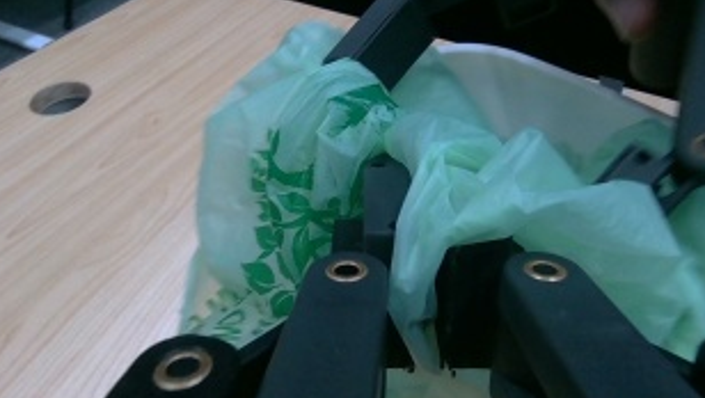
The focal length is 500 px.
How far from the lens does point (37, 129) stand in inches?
16.30

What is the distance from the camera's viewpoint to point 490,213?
0.085 metres

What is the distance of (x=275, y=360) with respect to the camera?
58mm

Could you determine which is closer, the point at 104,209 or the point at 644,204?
the point at 644,204

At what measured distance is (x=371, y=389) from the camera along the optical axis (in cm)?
5.3

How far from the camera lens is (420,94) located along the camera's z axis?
17.0 cm

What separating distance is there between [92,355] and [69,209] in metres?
0.121

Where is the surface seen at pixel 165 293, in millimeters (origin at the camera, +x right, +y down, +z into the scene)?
(-112, 57, 305)

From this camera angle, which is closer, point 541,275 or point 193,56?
point 541,275

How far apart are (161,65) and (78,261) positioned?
0.225 m

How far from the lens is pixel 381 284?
71 mm

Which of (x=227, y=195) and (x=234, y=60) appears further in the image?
(x=234, y=60)

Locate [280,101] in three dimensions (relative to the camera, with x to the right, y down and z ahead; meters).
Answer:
(-0.017, -0.023, 0.116)

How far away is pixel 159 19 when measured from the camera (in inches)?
21.05

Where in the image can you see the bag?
(484, 177)

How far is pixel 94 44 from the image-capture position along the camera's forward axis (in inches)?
19.80

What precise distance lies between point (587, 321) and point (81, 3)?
2.133 m

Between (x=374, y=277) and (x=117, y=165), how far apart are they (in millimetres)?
359
